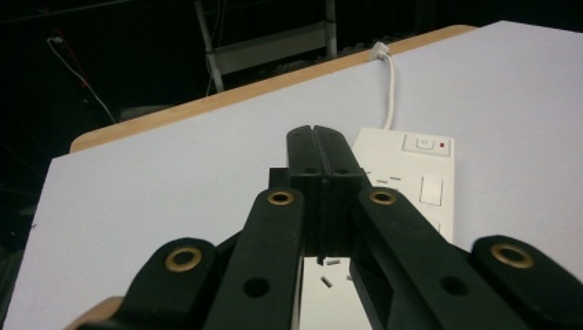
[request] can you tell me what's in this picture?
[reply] a black robot gripper with its jaws closed is held over a white power strip on a pale tabletop.
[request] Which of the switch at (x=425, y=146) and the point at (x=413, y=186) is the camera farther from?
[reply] The switch.
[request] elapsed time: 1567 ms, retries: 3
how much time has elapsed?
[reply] 1567 ms
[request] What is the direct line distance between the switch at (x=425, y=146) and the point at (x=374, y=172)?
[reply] The distance is about 2.2 in.
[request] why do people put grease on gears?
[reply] grease cuts down friction and wear where the gear teeth rub together.
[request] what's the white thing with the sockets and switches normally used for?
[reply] powering several plug-in devices
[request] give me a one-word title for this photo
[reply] gripper
